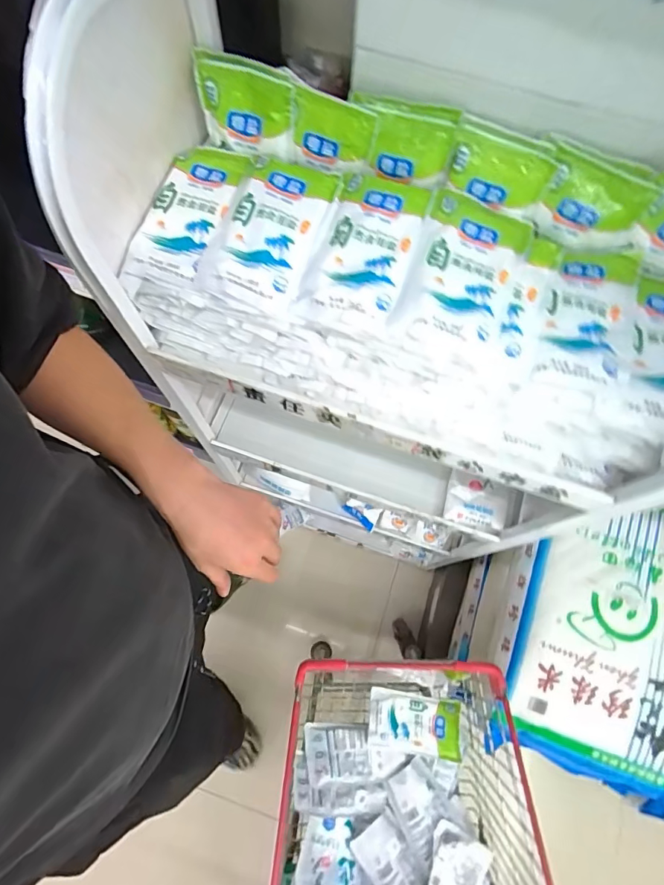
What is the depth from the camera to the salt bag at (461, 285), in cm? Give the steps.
Edges: (484, 206), (432, 355)
True size across the line of sight ≈ 15.8 cm
Size in pixels = sqrt((484 - 432)^2 + (355 - 206)^2) = 158 px
Focal length ≈ 450 px
Distance = focal length * true size / size in pixels = 450 * 15.8 / 158 = 45.0 cm
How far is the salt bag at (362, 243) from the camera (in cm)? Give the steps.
Edges: (391, 180), (330, 327)
True size across the line of sight ≈ 16.2 cm
Size in pixels = sqrt((391 - 330)^2 + (327 - 180)^2) = 159 px
Distance = focal length * true size / size in pixels = 450 * 16.2 / 159 = 45.8 cm
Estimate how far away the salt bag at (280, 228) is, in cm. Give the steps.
Edges: (306, 166), (240, 308)
True size across the line of sight ≈ 16.3 cm
Size in pixels = sqrt((306 - 240)^2 + (308 - 166)^2) = 157 px
Distance = focal length * true size / size in pixels = 450 * 16.3 / 157 = 46.7 cm
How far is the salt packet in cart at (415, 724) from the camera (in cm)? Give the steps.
Edges: (369, 715), (460, 732)
True size across the line of sight ≈ 19.1 cm
Size in pixels = sqrt((460 - 369)^2 + (732 - 715)^2) = 93 px
Distance = focal length * true size / size in pixels = 450 * 19.1 / 93 = 92.4 cm
